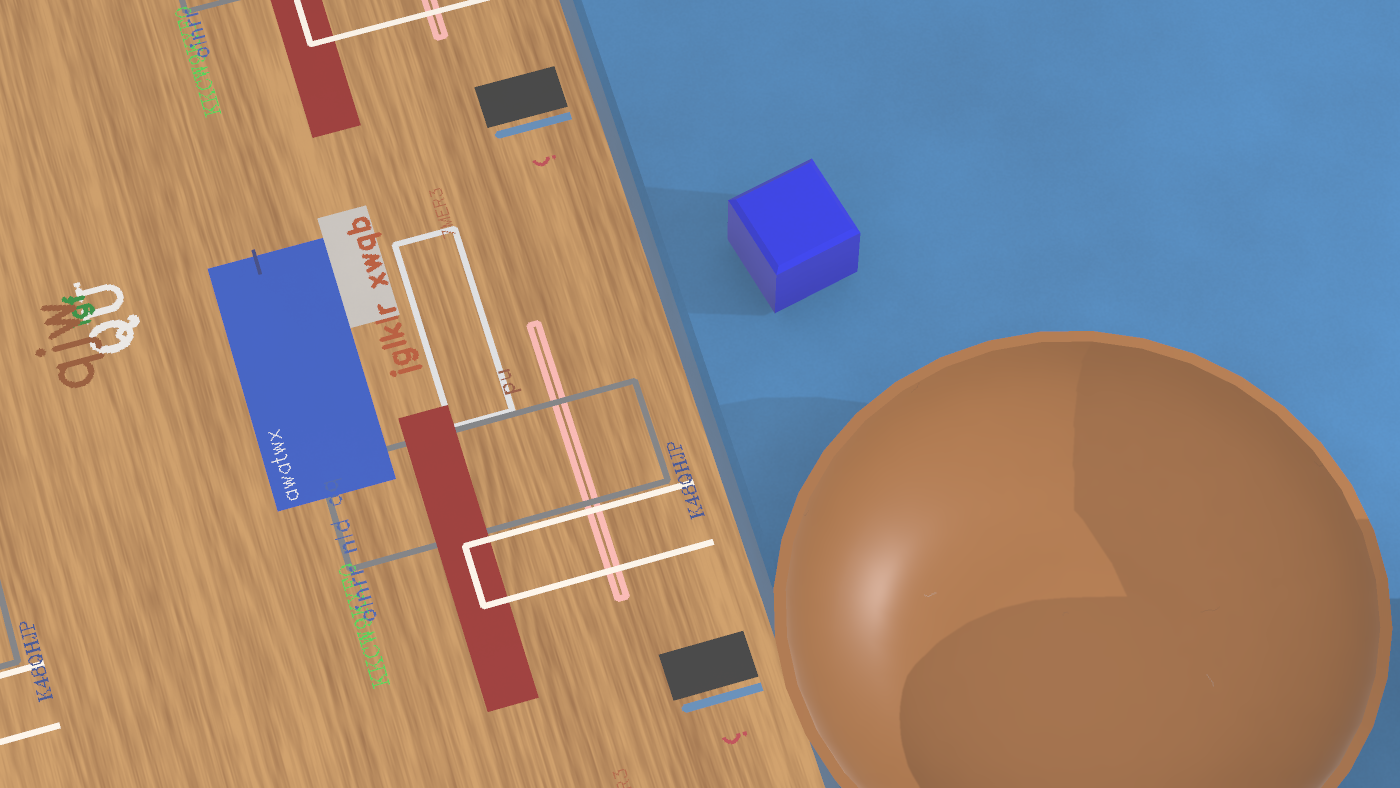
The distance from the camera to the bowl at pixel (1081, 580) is 1113 mm.
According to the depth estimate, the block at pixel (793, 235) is 1131 mm from the camera.
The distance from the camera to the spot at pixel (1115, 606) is 1110 mm.
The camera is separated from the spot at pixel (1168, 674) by 1102 mm.
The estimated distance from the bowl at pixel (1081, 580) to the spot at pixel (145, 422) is 836 mm.
